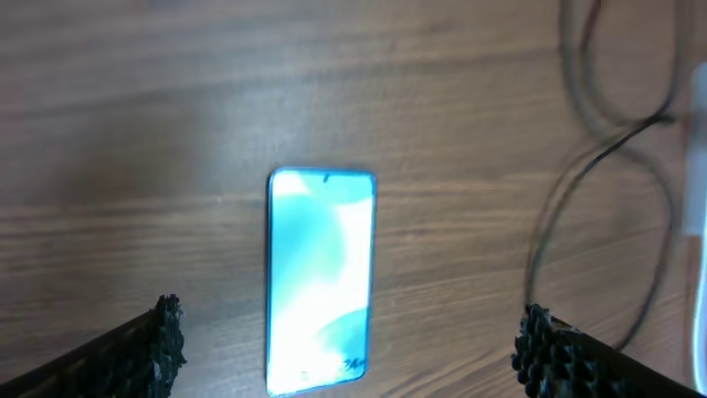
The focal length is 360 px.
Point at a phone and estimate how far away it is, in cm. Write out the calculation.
Pixel: (320, 199)
Edges: (267, 281), (370, 283)
Apparent size = sqrt((370 - 267)**2 + (283 - 281)**2) = 103 px
Actual size ~ 7.5 cm
Depth = focal length * actual size / apparent size = 360 * 7.5 / 103 = 26.2 cm
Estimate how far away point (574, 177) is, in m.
0.355
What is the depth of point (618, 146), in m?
0.375
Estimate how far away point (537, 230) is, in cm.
34.3
